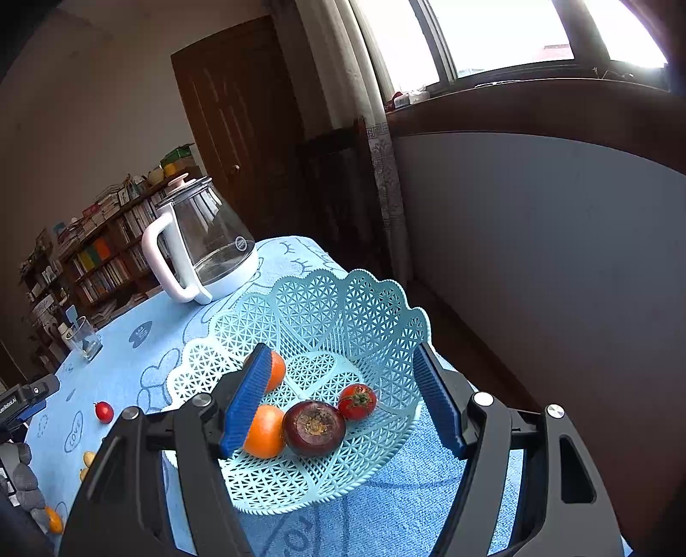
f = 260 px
- How far off is the basket @ (x=326, y=300) from the dark purple fruit @ (x=314, y=429)? I need it in centimeters. A rough figure will do.
- 13 cm
- Can you estimate how far the tomato @ (x=357, y=401) is from the surface at (x=293, y=480)? I need it in centimeters. A rough figure will do.
- 7 cm
- Tell me the distance between the surface at (x=360, y=163) and the surface at (x=195, y=135). I need it in centimeters. A rough figure will do.
- 134 cm
- How far apart, point to point, are the surface at (x=506, y=232) and the surface at (x=313, y=127)? I need it in centimeters. A rough figure will do.
- 126 cm
